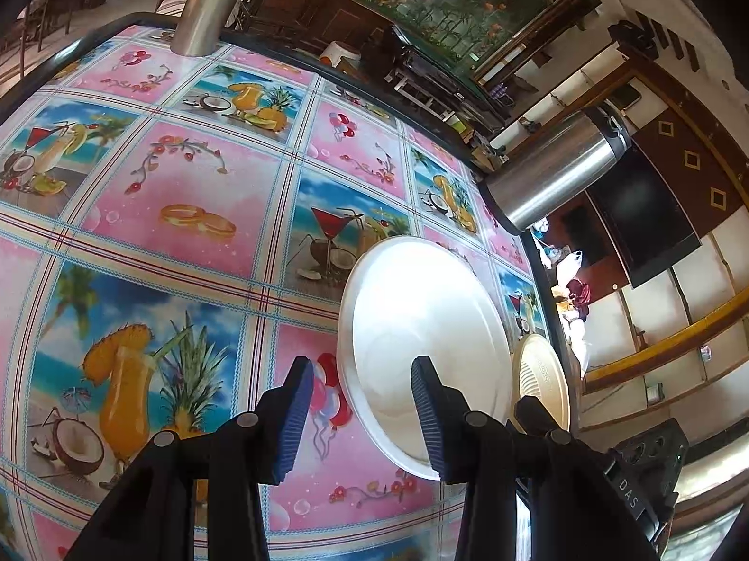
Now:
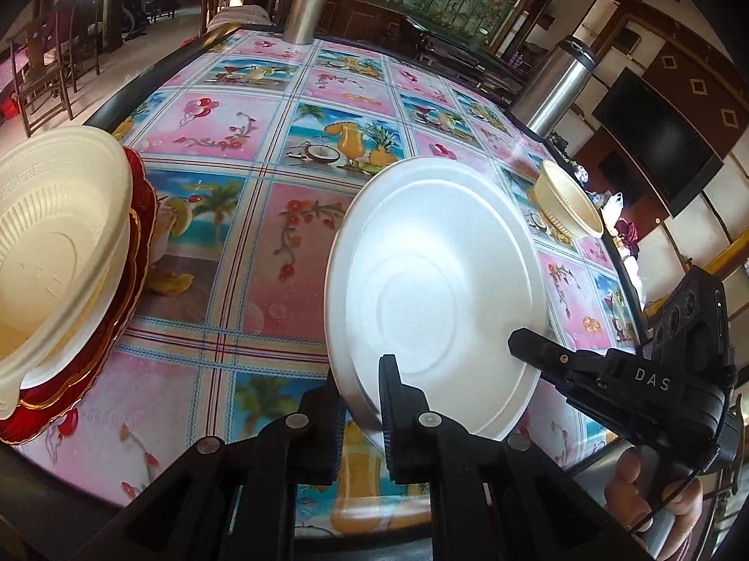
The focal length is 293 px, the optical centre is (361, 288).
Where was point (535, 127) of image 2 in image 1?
[517, 215]
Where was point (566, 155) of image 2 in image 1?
hidden
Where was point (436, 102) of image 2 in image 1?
[372, 187]
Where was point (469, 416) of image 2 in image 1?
out of view
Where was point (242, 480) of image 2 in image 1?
on the gripper
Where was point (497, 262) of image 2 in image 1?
out of view
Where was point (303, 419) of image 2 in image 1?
on the gripper
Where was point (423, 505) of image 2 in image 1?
out of view
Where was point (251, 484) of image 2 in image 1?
on the gripper
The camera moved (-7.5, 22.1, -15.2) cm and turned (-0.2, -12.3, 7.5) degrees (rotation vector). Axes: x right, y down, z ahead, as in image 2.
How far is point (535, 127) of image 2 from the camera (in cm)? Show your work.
Match in image 1: (517, 215)
Lens distortion: too large to triangulate
Depth ≈ 53.8 cm
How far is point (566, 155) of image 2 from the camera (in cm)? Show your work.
Match in image 1: hidden, so can't triangulate
Depth ≈ 211.8 cm
